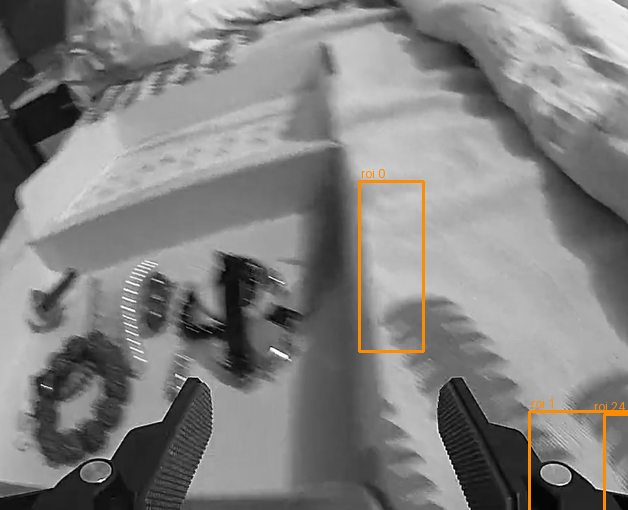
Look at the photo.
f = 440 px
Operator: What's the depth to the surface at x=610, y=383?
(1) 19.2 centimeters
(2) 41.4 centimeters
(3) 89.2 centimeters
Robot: 1
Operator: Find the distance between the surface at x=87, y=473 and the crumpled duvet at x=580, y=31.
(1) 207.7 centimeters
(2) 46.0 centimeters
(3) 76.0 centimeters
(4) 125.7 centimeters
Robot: 2
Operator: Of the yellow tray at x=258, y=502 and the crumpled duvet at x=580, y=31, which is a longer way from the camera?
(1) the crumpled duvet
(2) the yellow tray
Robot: 1
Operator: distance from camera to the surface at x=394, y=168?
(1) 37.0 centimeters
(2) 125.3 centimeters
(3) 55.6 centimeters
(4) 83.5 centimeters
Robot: 1
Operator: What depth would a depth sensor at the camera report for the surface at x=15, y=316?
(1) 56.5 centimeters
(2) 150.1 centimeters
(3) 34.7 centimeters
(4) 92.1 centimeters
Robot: 3
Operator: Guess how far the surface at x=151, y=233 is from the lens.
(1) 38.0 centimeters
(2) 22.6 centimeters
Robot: 1
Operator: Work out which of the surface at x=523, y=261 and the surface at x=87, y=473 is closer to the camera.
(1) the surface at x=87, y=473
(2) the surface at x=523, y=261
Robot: 1
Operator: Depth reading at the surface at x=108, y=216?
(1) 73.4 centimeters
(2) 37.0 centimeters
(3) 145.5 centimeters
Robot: 2
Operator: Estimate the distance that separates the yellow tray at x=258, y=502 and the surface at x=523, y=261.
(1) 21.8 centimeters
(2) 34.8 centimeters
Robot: 1
